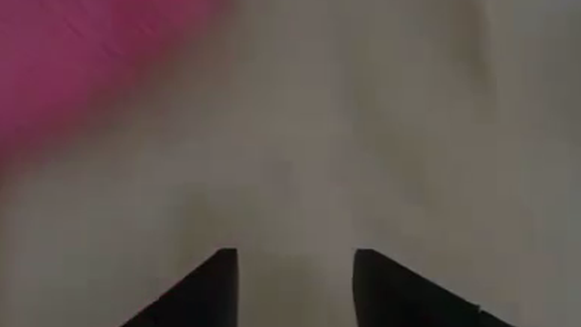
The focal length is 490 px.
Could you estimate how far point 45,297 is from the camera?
115 millimetres

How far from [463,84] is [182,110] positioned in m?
0.083

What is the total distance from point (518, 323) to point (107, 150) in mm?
124

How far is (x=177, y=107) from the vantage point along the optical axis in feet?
0.430

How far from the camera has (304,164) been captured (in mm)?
135

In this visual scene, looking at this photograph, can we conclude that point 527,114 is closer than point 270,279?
No

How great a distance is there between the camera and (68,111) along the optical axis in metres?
0.124

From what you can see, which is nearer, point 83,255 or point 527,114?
point 83,255

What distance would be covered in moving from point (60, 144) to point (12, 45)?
27mm

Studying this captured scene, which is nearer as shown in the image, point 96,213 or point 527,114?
point 96,213

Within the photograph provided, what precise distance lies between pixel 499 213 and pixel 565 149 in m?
0.031

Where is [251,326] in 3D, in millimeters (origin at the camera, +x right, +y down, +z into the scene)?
(-10, 42, 124)

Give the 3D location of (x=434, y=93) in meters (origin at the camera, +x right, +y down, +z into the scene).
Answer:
(0.042, -0.020, 0.147)

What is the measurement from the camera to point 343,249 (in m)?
0.133

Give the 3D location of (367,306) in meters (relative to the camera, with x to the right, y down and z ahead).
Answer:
(0.015, 0.028, 0.095)

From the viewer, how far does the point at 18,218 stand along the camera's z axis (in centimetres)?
11.7

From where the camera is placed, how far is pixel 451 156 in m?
0.145

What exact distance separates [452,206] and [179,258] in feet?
0.257

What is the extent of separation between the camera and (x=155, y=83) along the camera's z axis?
0.430 ft

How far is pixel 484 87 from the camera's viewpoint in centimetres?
15.1
